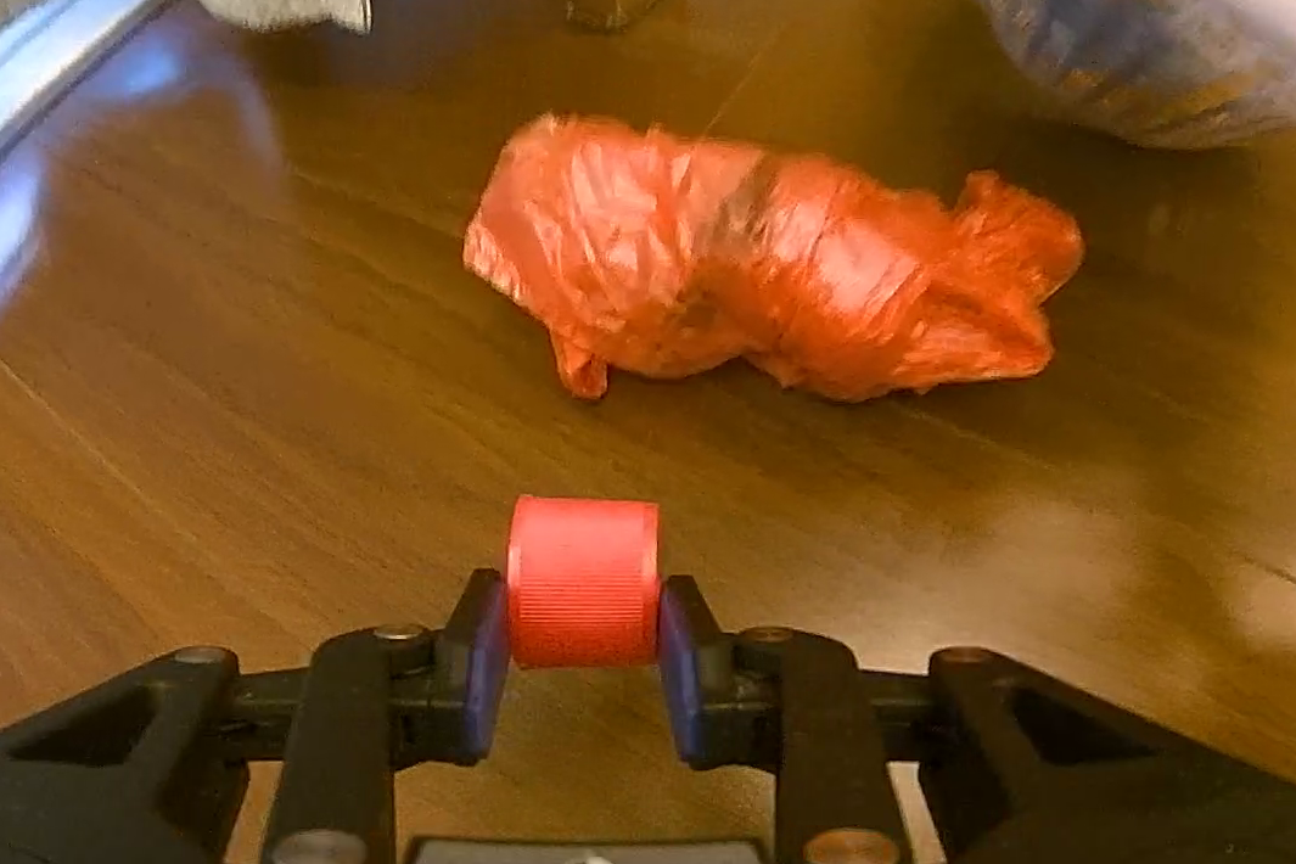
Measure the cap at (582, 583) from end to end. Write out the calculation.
Physical size ≈ 2.8 cm
Endpoints: (582, 499), (582, 666)
Size in the image = 666 − 499 = 167 px
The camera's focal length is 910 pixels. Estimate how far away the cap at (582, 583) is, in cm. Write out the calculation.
Depth = focal length × physical size ÷ size in the image = 910 × 2.8 ÷ 167 = 15.3 cm
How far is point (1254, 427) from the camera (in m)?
0.22
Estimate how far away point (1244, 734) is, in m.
0.17
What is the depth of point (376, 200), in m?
0.34
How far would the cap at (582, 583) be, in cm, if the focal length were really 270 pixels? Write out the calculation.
Depth = focal length × physical size ÷ size in the image = 270 × 2.8 ÷ 167 = 4.5 cm
